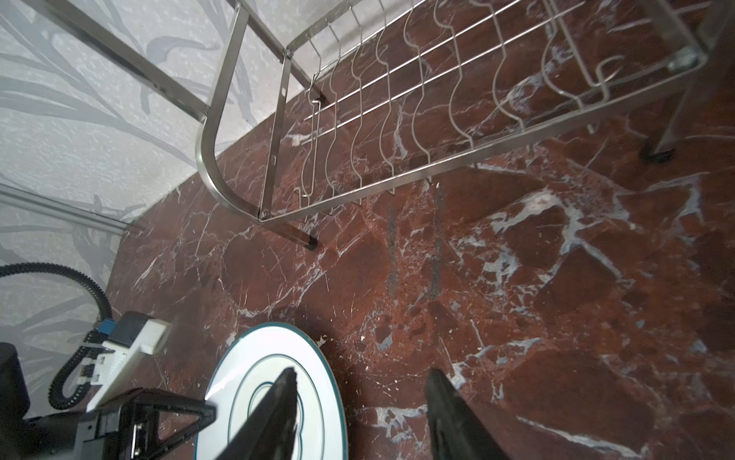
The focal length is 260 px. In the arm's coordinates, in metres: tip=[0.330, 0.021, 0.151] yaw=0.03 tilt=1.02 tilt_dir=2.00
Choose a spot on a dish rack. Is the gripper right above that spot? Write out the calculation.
Dish rack: at (458, 35)
Spot straight below the gripper: (451, 368)
Error right in the picture ≈ 0.063 m
Error up in the picture ≈ 0.332 m
Picture right, in the arm's axes = (cos(yaw), sin(yaw)) = (cos(0.03), sin(0.03)) = (1.000, 0.030)
Picture up, in the arm's axes = (-sin(yaw), cos(yaw)) = (-0.030, 1.000)
Move = error right * picture right + error up * picture up = 0.063 * (1.000, 0.030) + 0.332 * (-0.030, 1.000) = (0.053, 0.334) m
Target = tip + move = (0.330, 0.021) + (0.053, 0.334) = (0.383, 0.355) m
Distance to move = sqrt(0.053^2 + 0.334^2) = 0.338 m
Lined up (within 0.02 m)? 0.338 >= 0.02, so no
